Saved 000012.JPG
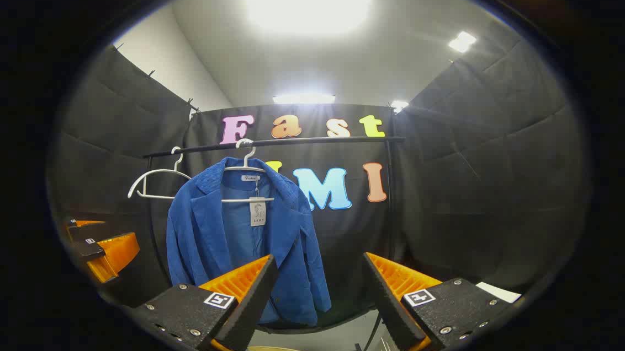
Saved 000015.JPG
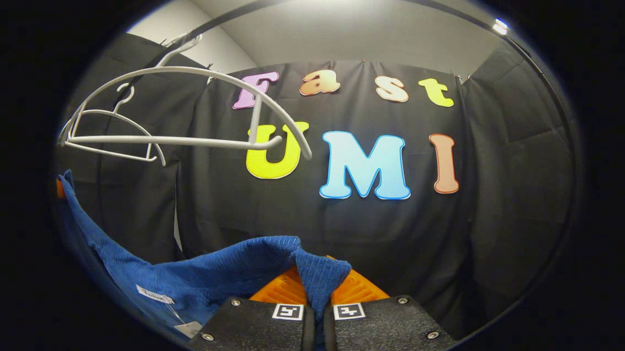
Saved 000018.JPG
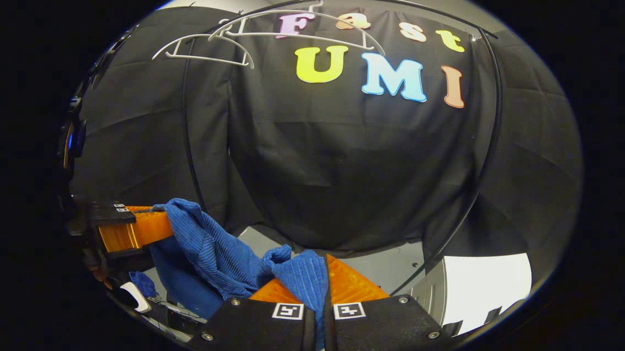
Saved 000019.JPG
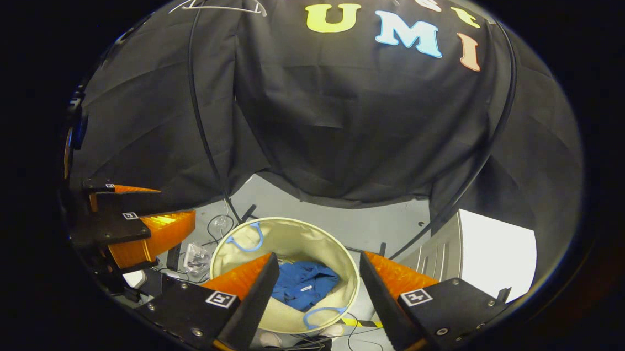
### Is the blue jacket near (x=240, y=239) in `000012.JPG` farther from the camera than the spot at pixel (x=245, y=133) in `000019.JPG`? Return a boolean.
False

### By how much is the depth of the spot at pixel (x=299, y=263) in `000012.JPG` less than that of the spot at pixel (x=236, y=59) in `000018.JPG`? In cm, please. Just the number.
41.6

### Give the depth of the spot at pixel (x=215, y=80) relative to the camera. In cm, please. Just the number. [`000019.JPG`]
76.3

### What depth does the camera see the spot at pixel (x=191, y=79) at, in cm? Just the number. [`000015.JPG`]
89.1

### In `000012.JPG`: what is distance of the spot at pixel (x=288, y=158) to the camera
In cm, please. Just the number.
116.4

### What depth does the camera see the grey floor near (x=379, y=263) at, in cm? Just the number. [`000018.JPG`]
101.0

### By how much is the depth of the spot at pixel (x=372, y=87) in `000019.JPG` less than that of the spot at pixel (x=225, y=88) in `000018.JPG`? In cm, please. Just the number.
24.3

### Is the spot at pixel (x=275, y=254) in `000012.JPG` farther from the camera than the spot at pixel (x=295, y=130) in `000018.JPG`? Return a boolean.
False

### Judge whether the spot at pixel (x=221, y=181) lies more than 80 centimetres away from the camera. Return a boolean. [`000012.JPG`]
False

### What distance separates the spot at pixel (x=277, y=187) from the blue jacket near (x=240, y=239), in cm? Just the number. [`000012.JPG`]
19.7

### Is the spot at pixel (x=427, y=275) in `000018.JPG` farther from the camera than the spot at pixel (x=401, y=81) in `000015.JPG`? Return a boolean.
False

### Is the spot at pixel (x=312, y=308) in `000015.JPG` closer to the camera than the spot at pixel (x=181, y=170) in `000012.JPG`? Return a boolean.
True

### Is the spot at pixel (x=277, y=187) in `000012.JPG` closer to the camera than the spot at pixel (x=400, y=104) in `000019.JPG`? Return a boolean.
True

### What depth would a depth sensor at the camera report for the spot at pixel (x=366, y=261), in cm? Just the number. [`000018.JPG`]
104.2

